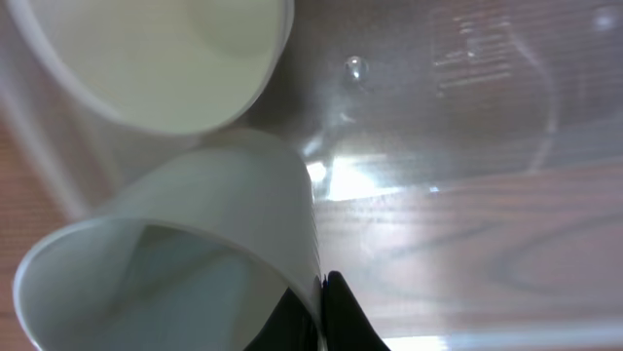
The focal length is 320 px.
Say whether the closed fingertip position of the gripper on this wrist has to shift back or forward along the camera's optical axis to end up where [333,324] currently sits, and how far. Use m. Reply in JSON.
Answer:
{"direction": "back", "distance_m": 0.031}

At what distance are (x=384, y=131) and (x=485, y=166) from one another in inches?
2.57

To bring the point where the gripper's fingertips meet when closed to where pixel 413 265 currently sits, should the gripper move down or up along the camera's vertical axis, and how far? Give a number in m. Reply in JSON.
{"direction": "down", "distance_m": 0.031}

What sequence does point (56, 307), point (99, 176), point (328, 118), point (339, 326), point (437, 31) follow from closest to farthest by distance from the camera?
point (339, 326) < point (56, 307) < point (437, 31) < point (328, 118) < point (99, 176)

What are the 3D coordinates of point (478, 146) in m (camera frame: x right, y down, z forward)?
(0.096, -0.017, 0.185)

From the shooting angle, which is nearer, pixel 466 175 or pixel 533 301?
pixel 466 175

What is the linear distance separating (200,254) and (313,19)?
0.413 feet

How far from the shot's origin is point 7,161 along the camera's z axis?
0.715ft

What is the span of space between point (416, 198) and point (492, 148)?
0.173ft

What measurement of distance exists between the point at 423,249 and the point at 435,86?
0.368 ft

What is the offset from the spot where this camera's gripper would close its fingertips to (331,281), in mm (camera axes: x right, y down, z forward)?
(5, -6, -11)

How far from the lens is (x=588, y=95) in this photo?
167 mm

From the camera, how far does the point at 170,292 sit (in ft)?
0.381

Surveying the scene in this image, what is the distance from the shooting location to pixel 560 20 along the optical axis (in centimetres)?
15.3

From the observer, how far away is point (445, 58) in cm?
16.4

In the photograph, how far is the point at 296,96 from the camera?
0.180 meters

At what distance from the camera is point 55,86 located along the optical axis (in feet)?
0.624

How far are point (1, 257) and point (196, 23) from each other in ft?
0.876

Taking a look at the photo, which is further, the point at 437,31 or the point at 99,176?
the point at 99,176

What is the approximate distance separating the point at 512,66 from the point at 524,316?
0.194 meters

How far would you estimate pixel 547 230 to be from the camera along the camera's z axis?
0.677ft

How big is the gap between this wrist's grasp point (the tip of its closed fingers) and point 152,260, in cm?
6.3

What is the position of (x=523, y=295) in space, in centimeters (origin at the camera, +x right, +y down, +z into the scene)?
(15.6, 9.0, 23.4)

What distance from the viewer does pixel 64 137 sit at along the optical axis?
206 mm

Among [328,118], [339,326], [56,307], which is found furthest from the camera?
[328,118]

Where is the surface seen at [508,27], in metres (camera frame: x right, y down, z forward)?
(0.097, -0.074, 0.156)

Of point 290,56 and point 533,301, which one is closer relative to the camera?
point 290,56
